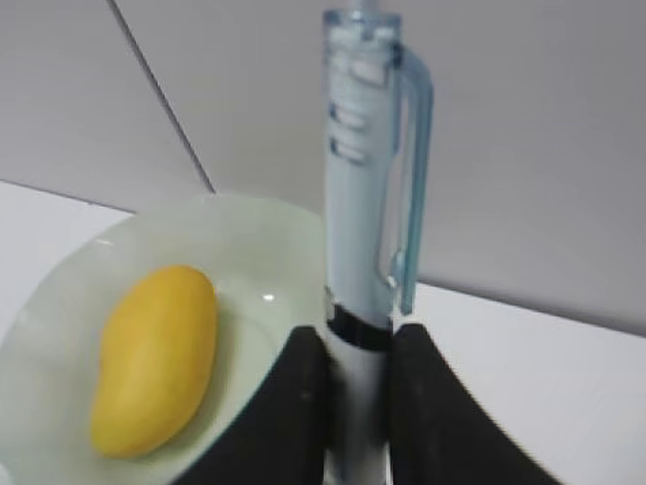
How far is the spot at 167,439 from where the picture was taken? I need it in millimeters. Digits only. 411
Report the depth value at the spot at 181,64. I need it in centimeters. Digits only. 36.9
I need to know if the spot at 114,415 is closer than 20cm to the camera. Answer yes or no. no
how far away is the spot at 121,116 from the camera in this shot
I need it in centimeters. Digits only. 44.0
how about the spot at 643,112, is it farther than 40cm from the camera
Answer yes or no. no
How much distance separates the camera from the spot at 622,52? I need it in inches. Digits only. 9.7
